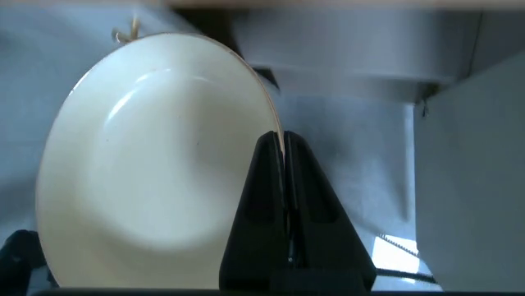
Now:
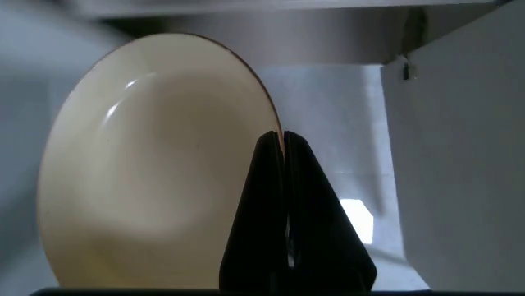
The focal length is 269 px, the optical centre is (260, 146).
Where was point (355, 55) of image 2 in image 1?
[394, 97]
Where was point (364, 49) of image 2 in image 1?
[401, 94]
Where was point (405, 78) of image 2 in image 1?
[423, 116]
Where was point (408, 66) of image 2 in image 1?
[425, 108]
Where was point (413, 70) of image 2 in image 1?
[427, 111]
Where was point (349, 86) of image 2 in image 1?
[391, 118]
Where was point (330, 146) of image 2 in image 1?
[371, 161]
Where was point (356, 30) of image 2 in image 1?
[397, 81]
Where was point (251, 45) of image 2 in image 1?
[323, 82]
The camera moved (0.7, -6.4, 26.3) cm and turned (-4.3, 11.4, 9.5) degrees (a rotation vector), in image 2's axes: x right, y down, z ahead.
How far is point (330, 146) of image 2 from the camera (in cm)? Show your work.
Match in image 1: (371, 161)
Lens distortion: small
With the camera's turn undone = (371, 161) rotated by (4.3, -11.4, -9.5) degrees = (312, 127)
Disparity in y = 127 − 146 = -19 px
Pixels from centre = 127 − 146 = -19 px
Depth = (focal length × move down − pixels from centre × move ahead) ÷ disparity = (269 × (-6.4) − (-19) × 26.3) ÷ (-19) = (-1721.6 − (-499.7)) ÷ (-19) = -1221.9 ÷ (-19) = 64.3 cm
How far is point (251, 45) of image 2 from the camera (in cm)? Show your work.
Match in image 1: (323, 82)
Lens distortion: small
With the camera's turn undone = (323, 82) rotated by (4.3, -11.4, -9.5) degrees = (256, 57)
Disparity in y = 57 − 45 = 12 px
Pixels from centre = 57 − 146 = -89 px
Depth = (focal length × move down − pixels from centre × move ahead) ÷ disparity = (269 × (-6.4) − (-89) × 26.3) ÷ 12 = (-1721.6 − (-2340.7)) ÷ 12 = 619.1 ÷ 12 = 51.6 cm
